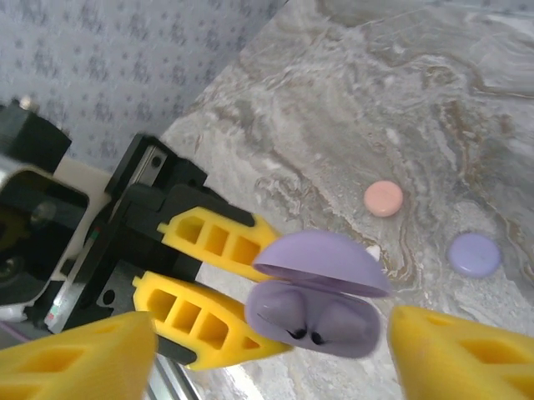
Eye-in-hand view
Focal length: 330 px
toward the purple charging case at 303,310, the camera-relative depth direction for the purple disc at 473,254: closer
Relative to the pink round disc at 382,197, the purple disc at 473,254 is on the right in the image.
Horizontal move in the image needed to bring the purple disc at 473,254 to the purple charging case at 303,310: left.
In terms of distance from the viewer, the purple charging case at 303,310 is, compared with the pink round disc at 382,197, closer.
